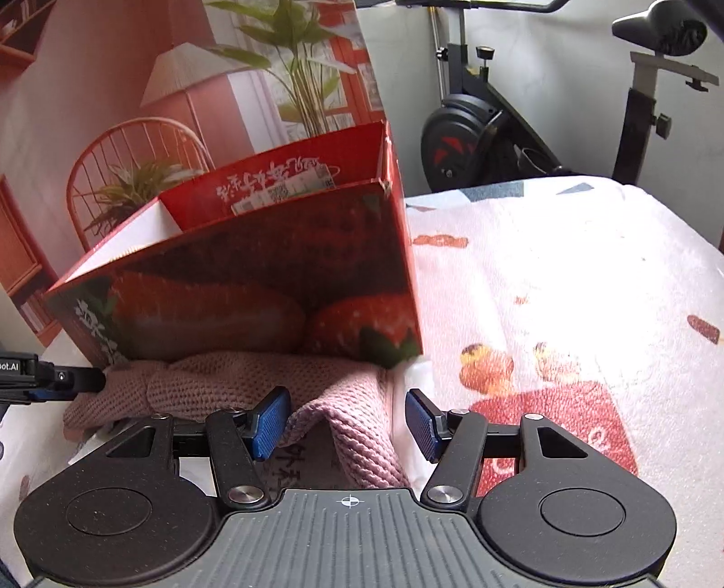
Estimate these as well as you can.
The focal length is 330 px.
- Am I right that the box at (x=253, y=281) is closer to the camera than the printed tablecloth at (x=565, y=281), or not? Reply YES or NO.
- YES
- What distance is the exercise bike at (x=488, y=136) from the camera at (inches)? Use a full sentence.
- Along the camera's viewing axis, the exercise bike at (x=488, y=136) is 31.7 inches out.
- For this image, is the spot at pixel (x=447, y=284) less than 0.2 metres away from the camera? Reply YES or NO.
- NO
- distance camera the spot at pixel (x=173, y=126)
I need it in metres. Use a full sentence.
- In camera coordinates, the spot at pixel (x=173, y=126) has a depth of 0.660 metres.
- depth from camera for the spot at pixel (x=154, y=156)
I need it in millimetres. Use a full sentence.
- The spot at pixel (x=154, y=156) sits 677 millimetres from the camera.
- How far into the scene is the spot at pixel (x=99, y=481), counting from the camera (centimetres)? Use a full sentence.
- From the viewpoint of this photo, the spot at pixel (x=99, y=481) is 5.0 centimetres away.
